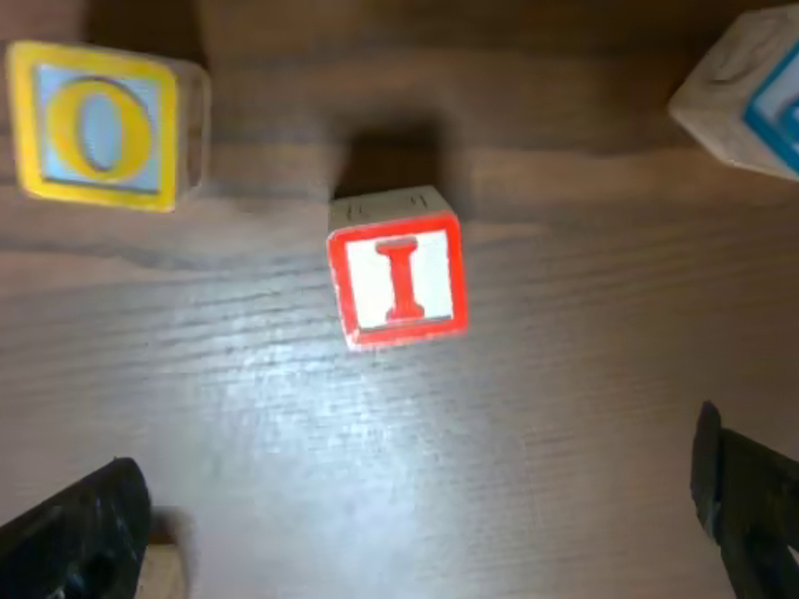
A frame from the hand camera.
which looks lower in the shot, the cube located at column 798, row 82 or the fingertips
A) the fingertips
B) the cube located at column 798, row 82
A)
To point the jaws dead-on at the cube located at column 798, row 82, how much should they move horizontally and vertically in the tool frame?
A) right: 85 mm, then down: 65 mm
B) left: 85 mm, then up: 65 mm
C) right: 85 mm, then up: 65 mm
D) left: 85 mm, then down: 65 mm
C)
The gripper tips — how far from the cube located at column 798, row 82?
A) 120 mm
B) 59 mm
A)
